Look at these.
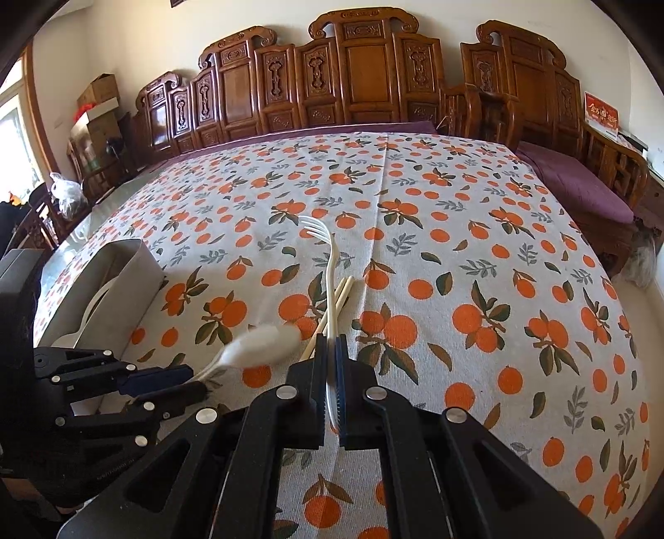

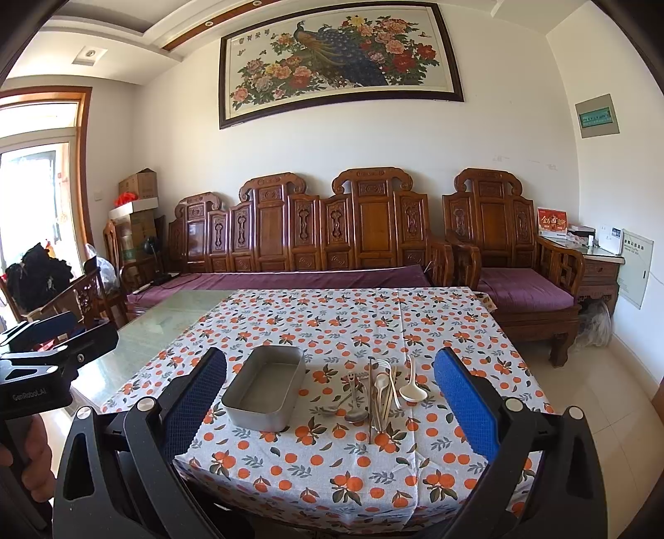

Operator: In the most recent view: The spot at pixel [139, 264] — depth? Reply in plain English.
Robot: The camera is separated from the spot at pixel [139, 264] by 63.5 inches.
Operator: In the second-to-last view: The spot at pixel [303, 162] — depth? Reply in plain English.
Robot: Relative to the camera, the spot at pixel [303, 162] sits at a depth of 16.9 inches.
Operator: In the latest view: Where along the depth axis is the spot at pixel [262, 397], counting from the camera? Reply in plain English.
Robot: The depth of the spot at pixel [262, 397] is 18.7 inches.
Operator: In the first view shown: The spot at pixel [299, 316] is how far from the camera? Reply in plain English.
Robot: Measured from the camera, the spot at pixel [299, 316] is 7.8 inches away.
